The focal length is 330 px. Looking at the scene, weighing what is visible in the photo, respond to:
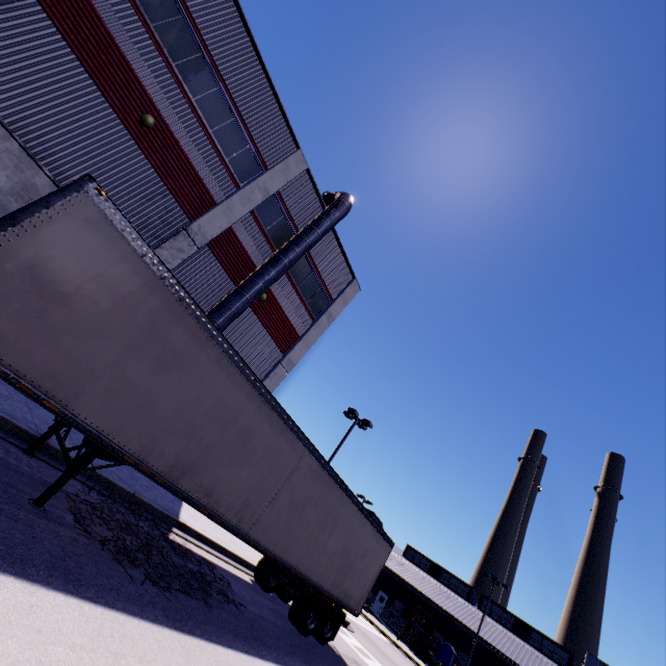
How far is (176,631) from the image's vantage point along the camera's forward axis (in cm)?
515

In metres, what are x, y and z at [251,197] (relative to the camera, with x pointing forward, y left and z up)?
(15.13, 3.71, 6.17)

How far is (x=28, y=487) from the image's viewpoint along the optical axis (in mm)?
5703

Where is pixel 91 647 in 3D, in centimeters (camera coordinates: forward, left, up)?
(359, 261, -340)

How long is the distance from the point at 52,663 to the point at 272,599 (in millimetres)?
10286

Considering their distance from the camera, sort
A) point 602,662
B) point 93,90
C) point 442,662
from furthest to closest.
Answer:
point 442,662
point 602,662
point 93,90

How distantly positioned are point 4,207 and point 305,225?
38.5ft

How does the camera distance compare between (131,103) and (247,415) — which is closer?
(247,415)

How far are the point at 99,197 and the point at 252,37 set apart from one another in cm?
1354

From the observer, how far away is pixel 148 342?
6.05m

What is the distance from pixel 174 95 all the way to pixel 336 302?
12242 millimetres

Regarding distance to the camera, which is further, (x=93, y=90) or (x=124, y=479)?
(x=93, y=90)

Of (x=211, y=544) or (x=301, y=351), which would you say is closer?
(x=211, y=544)

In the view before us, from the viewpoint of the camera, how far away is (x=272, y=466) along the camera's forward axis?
8508 millimetres

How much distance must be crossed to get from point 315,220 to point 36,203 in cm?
1264

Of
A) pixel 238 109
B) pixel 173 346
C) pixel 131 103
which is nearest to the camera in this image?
pixel 173 346

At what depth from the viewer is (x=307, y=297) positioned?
19031 millimetres

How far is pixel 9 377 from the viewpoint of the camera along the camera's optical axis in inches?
188

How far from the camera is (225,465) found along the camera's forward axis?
753cm

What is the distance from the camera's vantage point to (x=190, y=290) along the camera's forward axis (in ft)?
46.0

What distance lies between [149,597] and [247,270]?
12726 mm

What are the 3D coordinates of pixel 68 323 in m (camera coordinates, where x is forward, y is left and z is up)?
(5.20, 4.13, 0.15)

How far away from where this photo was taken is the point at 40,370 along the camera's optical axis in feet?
16.5
